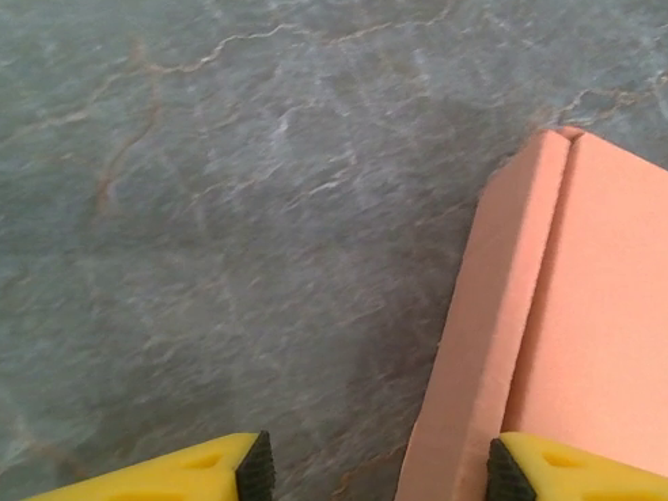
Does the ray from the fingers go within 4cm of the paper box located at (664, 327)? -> no
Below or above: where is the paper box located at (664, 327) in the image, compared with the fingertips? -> above
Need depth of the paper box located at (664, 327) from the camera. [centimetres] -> 12.9
